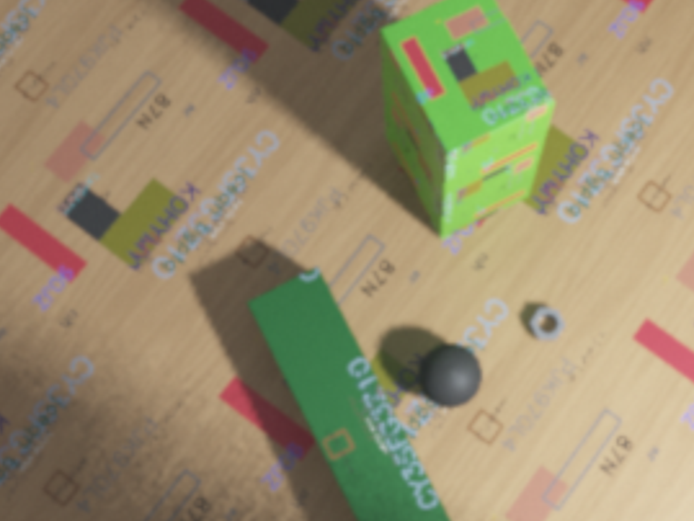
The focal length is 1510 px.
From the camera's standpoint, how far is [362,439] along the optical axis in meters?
0.901

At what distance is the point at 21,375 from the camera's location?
958 mm

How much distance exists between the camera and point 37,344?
37.88 inches

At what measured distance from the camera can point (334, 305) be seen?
0.920 meters
